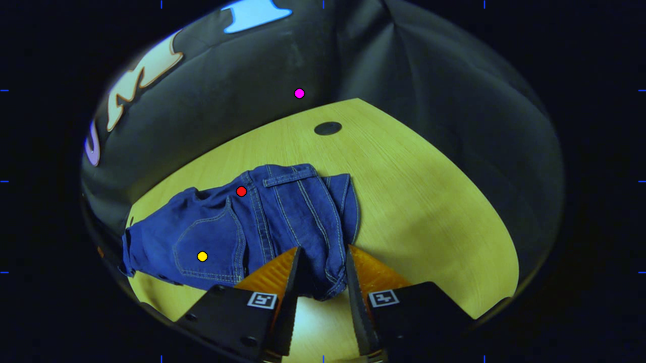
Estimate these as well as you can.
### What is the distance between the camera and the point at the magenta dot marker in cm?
The depth is 39 cm.

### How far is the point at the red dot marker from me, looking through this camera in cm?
Roughly 20 cm from the viewpoint.

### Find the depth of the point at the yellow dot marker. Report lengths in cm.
That's 14 cm.

